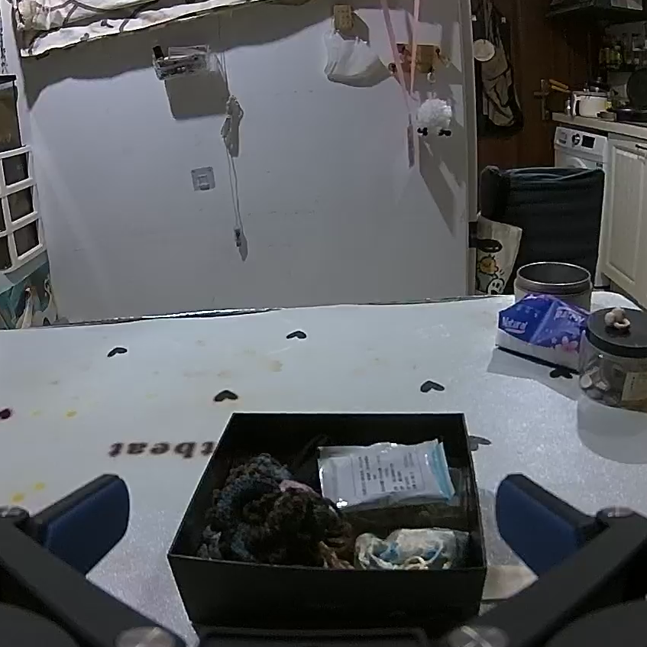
Question: Which direction, left or right, is a sideways-moving arm going if it passes over the blue tissue pack before the plastic packet at x=374, y=475?
Answer: left

Question: Assuming identical actual sizes, which would cover fewer pixels: the plastic packet at x=374, y=475 or the blue tissue pack?
Answer: the blue tissue pack

Question: If the blue tissue pack stays put and the plastic packet at x=374, y=475 is nudged so they touch, which way is the plastic packet at x=374, y=475 nudged, right or left, as the camera sees it?
Answer: right

